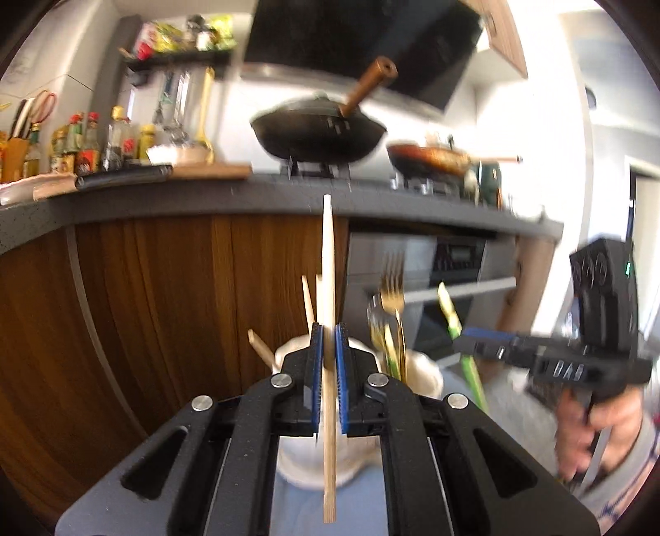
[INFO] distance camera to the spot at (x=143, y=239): 30.0 centimetres
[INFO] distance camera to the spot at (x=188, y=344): 37.6 centimetres
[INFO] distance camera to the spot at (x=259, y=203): 32.2 centimetres
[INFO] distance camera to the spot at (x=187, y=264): 33.8 centimetres
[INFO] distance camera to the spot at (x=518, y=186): 92.1 centimetres
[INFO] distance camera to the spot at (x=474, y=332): 16.7 centimetres
